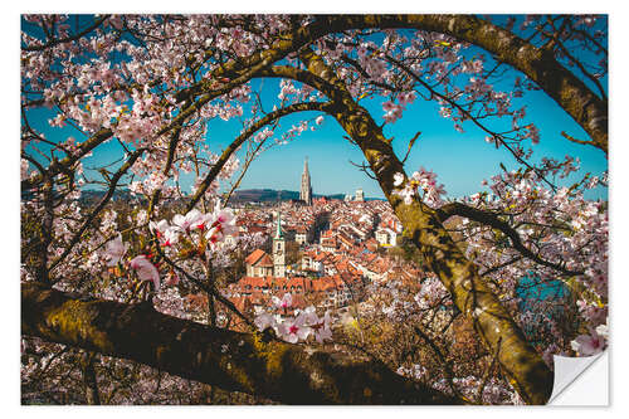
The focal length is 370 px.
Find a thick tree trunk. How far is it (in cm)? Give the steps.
Pixel: (214, 354)
Endpoints: (22, 308), (456, 403)
Span in pixels = sqrt((456 - 22)^2 + (403 - 308)^2) = 444 px
Physical span ≈ 130.0 cm
Distance = focal length * physical span / span in pixels = 370 * 130.0 / 444 = 108.3 cm
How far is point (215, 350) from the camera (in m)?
1.071
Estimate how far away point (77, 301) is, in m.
1.167
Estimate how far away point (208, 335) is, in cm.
109.0
